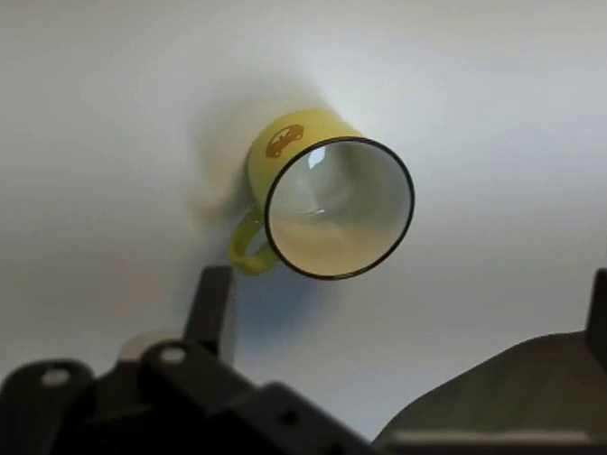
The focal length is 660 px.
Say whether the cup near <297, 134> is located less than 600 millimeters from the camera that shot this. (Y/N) Y.
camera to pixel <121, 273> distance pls Around 47.2 centimeters.
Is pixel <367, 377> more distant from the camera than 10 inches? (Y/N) Y.
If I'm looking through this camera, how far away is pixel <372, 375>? Around 58.1 centimeters.
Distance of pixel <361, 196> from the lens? Around 46.8 centimeters.
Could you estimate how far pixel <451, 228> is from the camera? Around 53.4 centimeters.
